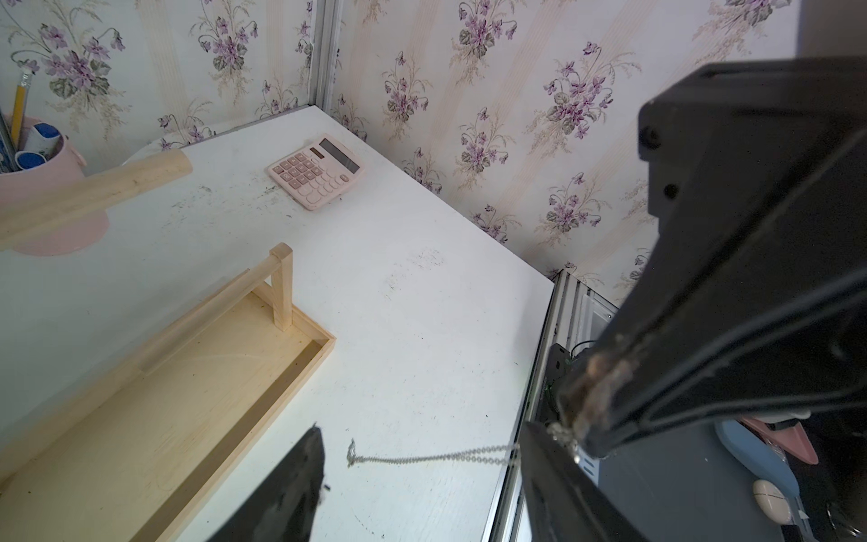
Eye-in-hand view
Looking at the picture, what's the actual width of the pink calculator? I need it in centimetres. Roughly is fine. Tell me briefly.
Answer:
Close to 15 centimetres.
